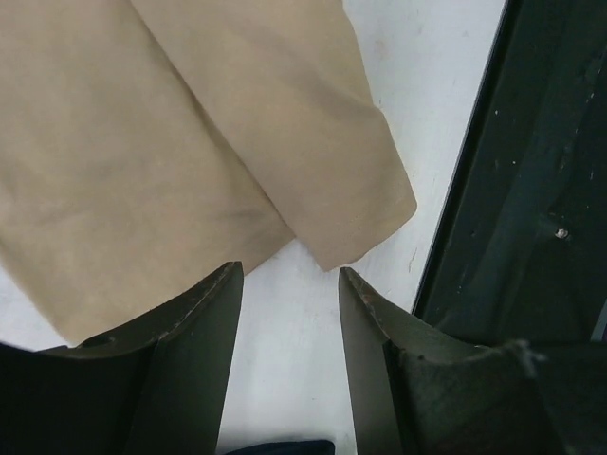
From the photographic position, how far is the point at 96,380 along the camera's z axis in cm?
4.8

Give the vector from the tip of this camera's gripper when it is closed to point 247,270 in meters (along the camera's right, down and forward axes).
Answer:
(-0.030, 0.008, 0.088)

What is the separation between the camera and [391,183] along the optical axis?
0.756 feet

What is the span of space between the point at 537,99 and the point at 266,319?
0.223 meters

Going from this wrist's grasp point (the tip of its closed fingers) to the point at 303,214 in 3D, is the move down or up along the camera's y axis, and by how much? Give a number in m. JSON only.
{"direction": "up", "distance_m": 0.028}

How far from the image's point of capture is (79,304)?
9.11 inches

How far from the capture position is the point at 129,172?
0.218 meters

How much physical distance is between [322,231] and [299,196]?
2.6 centimetres

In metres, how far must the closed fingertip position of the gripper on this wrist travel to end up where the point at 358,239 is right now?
0.094

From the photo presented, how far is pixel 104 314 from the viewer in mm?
234

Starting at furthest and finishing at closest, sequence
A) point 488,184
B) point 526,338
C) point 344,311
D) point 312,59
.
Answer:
point 526,338, point 488,184, point 312,59, point 344,311

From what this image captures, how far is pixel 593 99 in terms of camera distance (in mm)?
234

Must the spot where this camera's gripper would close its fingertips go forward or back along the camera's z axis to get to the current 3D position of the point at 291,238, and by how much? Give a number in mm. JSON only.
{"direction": "forward", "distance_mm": 87}

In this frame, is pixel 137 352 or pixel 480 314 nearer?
pixel 137 352

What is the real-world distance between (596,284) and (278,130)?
248 mm

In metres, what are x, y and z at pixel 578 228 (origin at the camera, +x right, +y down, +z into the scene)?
(0.190, -0.002, 0.253)

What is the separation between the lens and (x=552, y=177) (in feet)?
0.800

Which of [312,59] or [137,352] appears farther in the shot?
[312,59]

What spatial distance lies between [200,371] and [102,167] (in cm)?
16.7

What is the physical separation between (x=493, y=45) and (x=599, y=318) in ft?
0.686

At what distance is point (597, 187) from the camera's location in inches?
9.75

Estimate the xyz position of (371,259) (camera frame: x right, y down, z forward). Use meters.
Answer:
(0.046, 0.018, 0.245)

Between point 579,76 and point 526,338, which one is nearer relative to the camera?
point 579,76

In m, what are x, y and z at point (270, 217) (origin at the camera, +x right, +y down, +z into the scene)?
(-0.019, -0.009, 0.232)

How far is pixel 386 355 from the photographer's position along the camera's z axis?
2.61 inches

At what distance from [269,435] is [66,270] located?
0.579ft

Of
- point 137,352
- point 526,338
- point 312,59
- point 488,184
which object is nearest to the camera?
point 137,352
